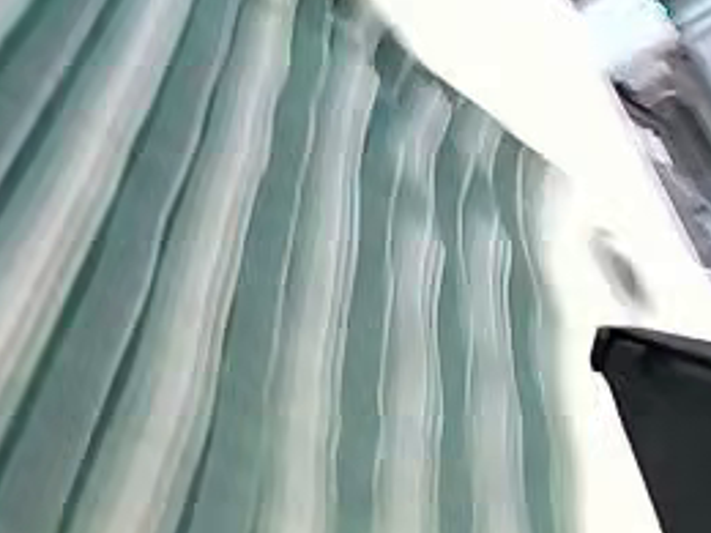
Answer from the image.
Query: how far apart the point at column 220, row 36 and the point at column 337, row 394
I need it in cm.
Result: Approx. 11.1 cm
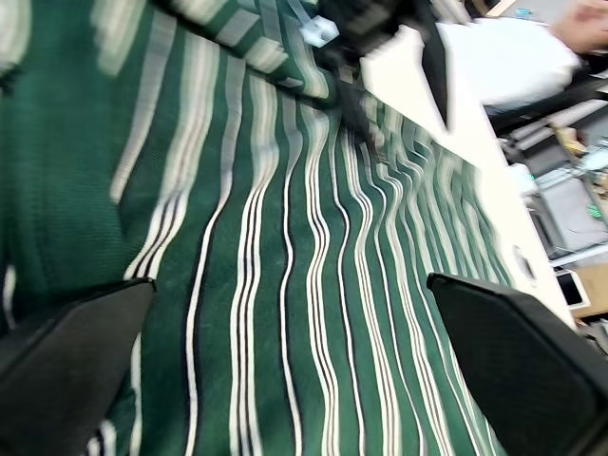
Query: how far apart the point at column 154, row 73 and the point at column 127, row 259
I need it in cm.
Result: Approx. 8.7 cm
